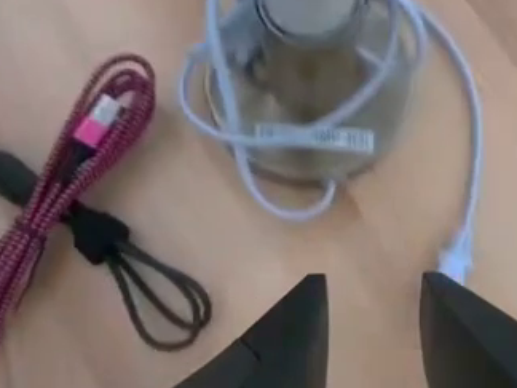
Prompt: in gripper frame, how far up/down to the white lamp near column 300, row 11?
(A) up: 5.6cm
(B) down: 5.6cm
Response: A

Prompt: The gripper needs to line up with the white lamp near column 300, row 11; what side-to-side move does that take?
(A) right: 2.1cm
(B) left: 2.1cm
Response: B

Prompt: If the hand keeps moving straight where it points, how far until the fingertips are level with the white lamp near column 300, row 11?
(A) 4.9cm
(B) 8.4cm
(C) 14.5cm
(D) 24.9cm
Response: B

